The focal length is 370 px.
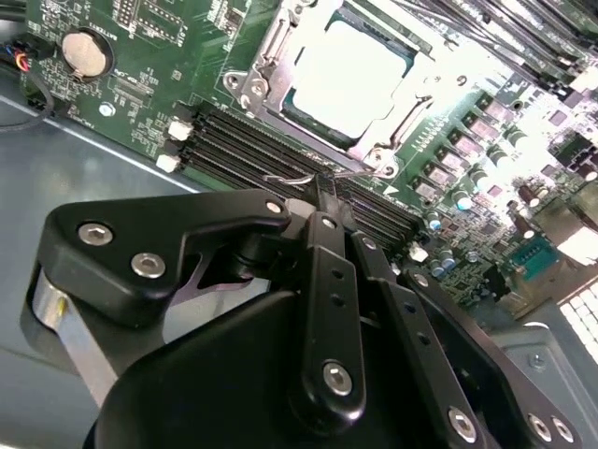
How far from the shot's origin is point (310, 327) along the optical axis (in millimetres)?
71

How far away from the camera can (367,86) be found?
17.1 cm

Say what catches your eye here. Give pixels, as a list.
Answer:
- thin wire retention lever [301, 179]

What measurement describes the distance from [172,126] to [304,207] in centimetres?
8.7

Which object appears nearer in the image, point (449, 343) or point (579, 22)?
point (449, 343)

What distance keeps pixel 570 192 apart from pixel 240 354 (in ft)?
0.707

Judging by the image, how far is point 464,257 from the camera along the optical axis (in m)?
0.236

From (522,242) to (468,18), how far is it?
137mm

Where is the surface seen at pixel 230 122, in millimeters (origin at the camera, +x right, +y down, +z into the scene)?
(-34, -51, 189)

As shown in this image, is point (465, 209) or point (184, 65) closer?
point (184, 65)

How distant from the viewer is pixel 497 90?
176 millimetres

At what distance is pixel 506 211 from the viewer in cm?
21.4

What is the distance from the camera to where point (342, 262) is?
98 millimetres

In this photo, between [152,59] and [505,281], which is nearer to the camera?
[152,59]

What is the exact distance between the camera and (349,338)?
0.238 ft

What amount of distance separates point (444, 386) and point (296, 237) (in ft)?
0.189

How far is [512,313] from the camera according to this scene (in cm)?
22.5

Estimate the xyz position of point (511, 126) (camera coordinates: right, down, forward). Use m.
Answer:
(0.108, -0.048, 0.185)
